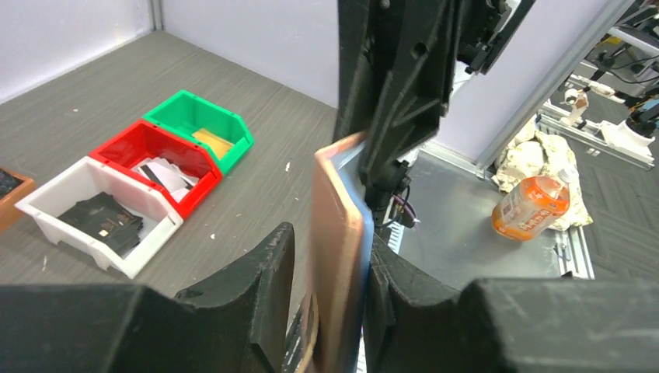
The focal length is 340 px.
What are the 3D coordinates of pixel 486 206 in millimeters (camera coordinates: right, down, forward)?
(397, 45, 842)

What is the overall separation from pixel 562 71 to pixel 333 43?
51.9 cm

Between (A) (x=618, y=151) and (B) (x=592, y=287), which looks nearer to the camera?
(B) (x=592, y=287)

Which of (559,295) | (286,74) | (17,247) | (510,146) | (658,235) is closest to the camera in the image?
(559,295)

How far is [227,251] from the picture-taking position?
58.5cm

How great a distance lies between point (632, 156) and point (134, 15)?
164.4 cm

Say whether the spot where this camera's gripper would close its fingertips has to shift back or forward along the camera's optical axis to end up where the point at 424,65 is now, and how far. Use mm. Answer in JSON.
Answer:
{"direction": "forward", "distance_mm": 59}

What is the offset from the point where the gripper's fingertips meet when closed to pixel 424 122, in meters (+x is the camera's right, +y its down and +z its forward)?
(0.068, -0.064, 0.082)

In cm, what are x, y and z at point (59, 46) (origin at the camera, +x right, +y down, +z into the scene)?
(-59.9, -31.6, 73.8)

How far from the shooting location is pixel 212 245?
1.913 ft

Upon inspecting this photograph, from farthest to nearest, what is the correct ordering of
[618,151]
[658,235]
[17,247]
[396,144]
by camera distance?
[658,235] > [618,151] > [17,247] > [396,144]

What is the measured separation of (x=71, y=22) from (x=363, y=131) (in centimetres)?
87.4

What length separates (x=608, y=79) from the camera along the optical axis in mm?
839

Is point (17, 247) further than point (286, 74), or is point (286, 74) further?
point (286, 74)

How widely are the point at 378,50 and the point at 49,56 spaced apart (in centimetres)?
84.5

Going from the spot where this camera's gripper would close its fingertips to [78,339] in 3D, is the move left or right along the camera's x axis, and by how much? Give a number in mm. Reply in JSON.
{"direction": "left", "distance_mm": 21}

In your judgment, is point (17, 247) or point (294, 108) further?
point (294, 108)

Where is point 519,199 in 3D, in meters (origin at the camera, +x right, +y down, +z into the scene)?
(0.404, 0.023, 0.709)

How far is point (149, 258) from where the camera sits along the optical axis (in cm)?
51.7

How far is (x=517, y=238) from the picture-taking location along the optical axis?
29.98 inches

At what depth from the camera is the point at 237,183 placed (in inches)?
26.96

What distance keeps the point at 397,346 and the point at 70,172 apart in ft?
2.02

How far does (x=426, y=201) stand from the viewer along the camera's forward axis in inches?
31.25

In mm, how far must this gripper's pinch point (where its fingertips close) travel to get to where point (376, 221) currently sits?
566

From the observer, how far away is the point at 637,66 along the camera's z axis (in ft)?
2.58

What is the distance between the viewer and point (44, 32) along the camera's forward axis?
0.70 meters

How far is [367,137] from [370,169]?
0.81 inches
